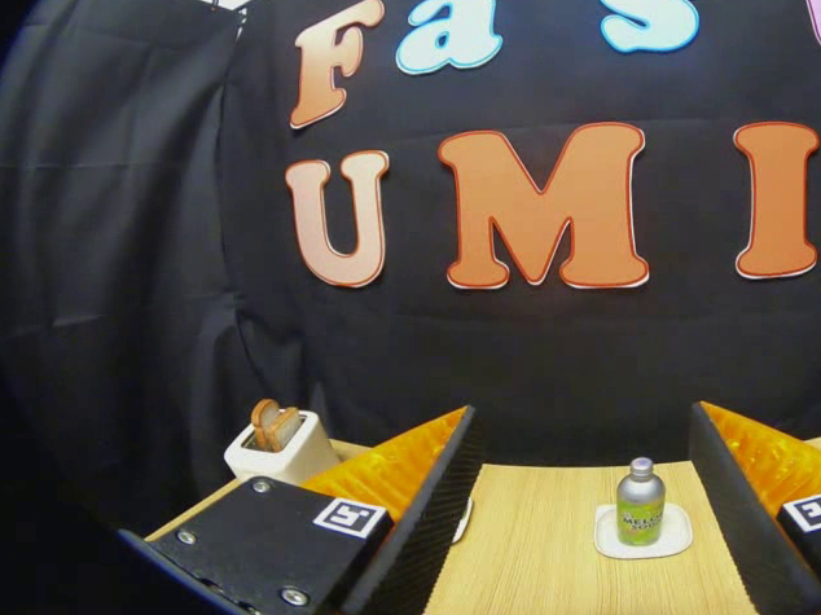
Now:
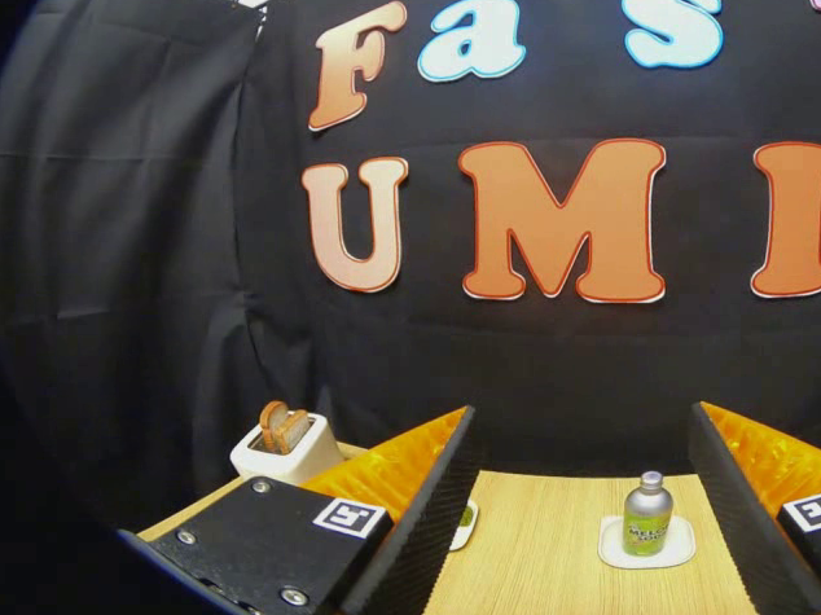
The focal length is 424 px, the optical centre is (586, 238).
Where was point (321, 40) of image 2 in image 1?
[300, 39]
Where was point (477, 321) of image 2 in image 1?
[463, 312]
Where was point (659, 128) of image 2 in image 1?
[638, 112]
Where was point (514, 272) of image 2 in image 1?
[498, 261]
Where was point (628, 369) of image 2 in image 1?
[616, 355]
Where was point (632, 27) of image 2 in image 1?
[608, 13]
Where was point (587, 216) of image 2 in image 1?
[568, 202]
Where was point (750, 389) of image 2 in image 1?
[740, 371]
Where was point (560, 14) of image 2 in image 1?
[535, 3]
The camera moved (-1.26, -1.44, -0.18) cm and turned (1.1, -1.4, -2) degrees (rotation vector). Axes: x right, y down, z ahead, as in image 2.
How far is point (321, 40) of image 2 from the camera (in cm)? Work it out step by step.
Same point in image 1: (300, 39)
Lens distortion: too large to triangulate
Estimated depth: about 77.2 cm
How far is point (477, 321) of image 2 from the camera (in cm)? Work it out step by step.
Same point in image 1: (463, 312)
Lens distortion: too large to triangulate
Estimated depth: about 77.3 cm
